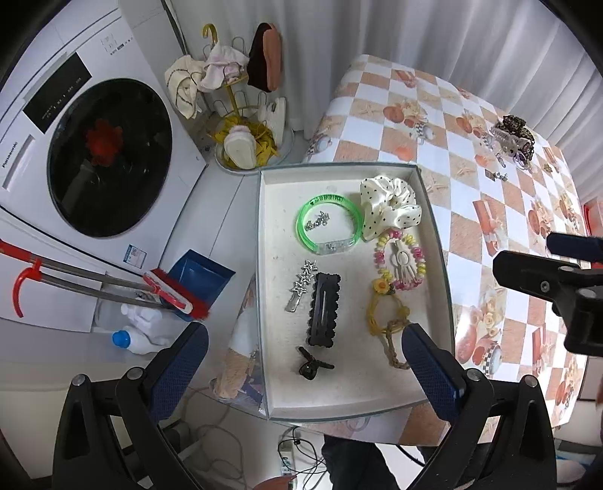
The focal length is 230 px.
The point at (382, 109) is 0.0 centimeters above the table.
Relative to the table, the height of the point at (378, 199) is 5.3 centimeters.
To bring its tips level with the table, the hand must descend 13.1 centimeters.
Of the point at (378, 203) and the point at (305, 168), the point at (378, 203) is higher.
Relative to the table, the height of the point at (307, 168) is 3.2 centimeters.
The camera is 26.6 centimeters above the table.
